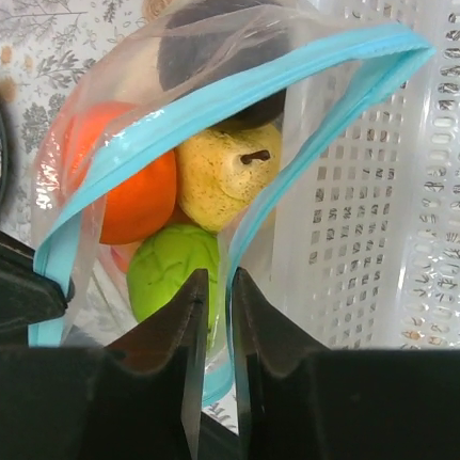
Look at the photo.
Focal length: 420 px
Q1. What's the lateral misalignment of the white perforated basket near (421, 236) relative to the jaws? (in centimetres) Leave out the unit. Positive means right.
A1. 12.4

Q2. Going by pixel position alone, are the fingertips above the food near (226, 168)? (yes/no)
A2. no

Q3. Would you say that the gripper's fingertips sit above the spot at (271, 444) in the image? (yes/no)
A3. yes

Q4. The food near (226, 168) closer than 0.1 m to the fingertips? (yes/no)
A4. yes

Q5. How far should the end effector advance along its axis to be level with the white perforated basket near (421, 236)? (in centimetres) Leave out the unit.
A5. 8.1

